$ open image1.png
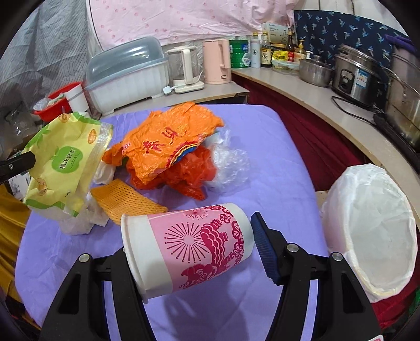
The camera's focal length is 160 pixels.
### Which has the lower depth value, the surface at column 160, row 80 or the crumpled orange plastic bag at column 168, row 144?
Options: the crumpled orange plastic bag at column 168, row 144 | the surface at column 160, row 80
the crumpled orange plastic bag at column 168, row 144

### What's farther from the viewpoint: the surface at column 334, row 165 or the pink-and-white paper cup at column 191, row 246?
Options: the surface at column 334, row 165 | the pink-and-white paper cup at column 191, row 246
the surface at column 334, row 165

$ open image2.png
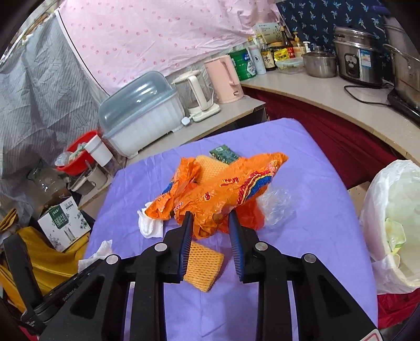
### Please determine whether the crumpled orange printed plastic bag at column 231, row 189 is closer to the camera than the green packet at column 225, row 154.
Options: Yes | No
Yes

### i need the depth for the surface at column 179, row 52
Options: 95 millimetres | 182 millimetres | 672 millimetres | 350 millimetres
672 millimetres

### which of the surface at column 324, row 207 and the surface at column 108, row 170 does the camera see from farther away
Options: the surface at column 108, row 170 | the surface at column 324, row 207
the surface at column 108, row 170

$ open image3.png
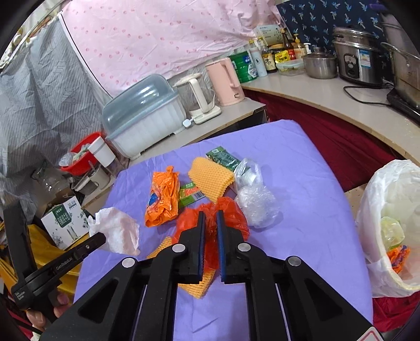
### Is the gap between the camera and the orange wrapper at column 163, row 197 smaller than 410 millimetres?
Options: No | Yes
Yes

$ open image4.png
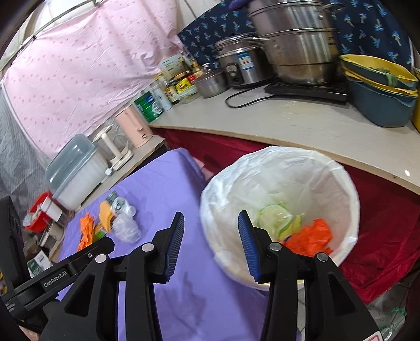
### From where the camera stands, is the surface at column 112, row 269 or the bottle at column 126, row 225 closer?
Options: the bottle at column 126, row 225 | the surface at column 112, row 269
the surface at column 112, row 269

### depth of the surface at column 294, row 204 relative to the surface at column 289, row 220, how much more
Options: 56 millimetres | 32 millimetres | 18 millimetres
56 millimetres

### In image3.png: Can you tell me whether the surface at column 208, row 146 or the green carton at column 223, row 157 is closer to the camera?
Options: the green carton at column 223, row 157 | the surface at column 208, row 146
the green carton at column 223, row 157

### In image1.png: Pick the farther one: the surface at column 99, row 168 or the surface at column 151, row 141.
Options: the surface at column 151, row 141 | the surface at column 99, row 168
the surface at column 99, row 168

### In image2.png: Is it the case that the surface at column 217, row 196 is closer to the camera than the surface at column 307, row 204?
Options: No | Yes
Yes

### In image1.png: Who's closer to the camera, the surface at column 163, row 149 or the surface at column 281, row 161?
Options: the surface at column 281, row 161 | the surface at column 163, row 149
the surface at column 163, row 149

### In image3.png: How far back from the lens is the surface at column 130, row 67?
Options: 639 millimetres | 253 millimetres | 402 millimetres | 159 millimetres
639 millimetres

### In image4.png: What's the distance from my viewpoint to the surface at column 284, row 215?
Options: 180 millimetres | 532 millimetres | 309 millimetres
309 millimetres

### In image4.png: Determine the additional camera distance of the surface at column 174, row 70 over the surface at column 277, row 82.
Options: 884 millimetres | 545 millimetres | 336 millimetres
545 millimetres

